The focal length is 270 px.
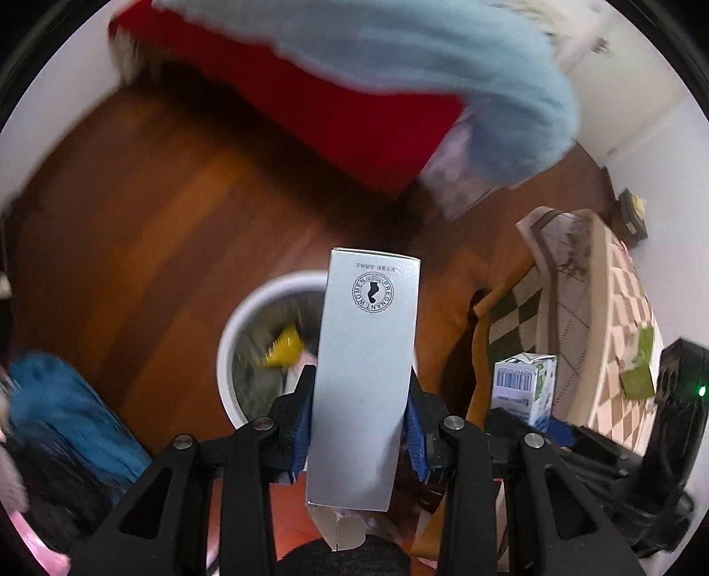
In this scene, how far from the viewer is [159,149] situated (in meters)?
0.61

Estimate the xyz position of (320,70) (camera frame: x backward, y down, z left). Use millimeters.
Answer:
(-360, -420, 66)

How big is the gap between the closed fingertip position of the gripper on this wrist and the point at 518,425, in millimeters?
108

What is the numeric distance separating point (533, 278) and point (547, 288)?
70mm

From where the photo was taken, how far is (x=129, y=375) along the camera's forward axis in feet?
1.50

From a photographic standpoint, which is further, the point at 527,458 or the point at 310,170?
the point at 310,170

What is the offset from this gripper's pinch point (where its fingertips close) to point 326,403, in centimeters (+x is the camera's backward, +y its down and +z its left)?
(3.8, 0.2, 1.1)

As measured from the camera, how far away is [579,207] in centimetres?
110.8

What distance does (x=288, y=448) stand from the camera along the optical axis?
0.07 meters

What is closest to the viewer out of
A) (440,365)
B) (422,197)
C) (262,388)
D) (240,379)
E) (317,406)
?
(317,406)

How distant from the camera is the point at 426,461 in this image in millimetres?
65

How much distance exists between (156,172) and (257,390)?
728mm

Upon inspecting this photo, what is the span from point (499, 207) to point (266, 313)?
2.955 feet

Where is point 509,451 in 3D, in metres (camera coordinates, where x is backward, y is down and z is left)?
(-0.063, 0.045, -0.046)

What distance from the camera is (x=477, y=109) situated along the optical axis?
0.30 metres

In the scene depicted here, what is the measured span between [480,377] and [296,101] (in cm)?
73.5

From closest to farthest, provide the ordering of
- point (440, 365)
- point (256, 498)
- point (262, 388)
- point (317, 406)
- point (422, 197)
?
point (256, 498), point (317, 406), point (262, 388), point (440, 365), point (422, 197)

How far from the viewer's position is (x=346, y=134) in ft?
1.73

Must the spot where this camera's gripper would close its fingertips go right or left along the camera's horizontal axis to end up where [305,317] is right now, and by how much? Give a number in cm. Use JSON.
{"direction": "left", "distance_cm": 8.3}

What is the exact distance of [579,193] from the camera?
1.17m

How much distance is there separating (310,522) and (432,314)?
0.61 meters

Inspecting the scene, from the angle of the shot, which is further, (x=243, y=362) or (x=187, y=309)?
(x=187, y=309)

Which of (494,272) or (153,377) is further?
(494,272)

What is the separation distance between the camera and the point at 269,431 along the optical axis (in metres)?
0.07

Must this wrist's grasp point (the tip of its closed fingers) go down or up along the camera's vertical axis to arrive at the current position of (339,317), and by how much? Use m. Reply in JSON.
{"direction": "up", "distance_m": 0.029}

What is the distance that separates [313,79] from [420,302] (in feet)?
1.94

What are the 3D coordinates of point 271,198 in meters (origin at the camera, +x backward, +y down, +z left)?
(-0.657, -0.269, 0.223)
